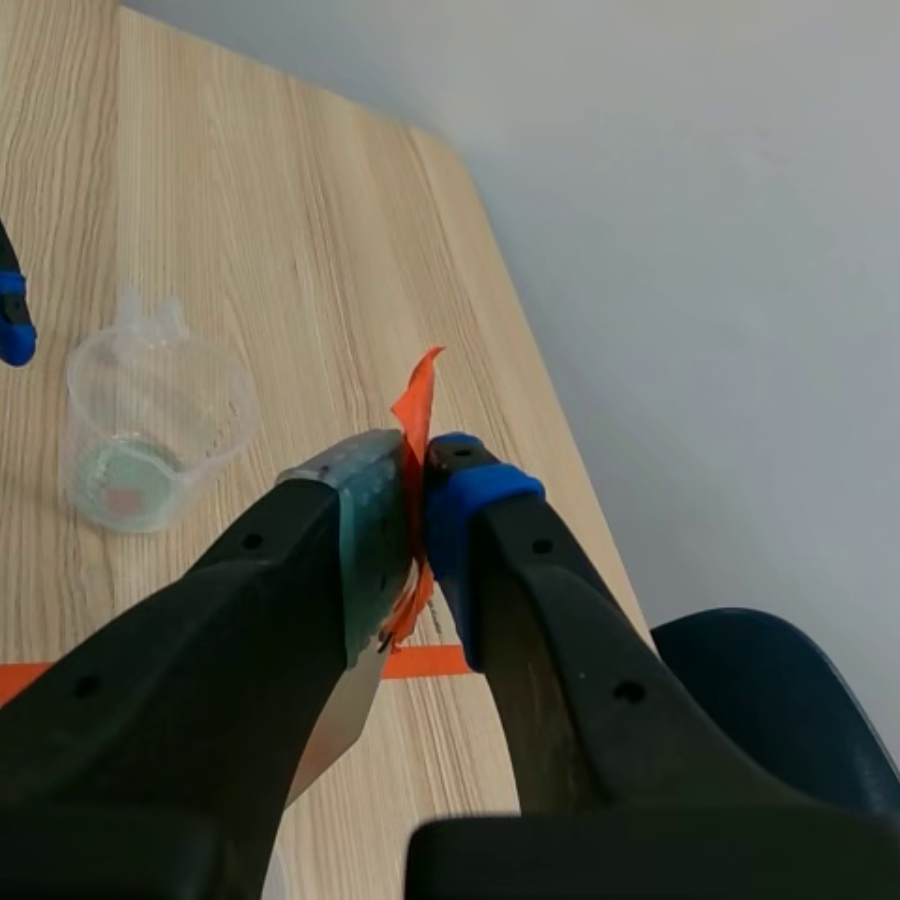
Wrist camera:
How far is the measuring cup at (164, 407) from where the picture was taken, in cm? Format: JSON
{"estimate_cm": 43.2}
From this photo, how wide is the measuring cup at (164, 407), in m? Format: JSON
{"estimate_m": 0.108}
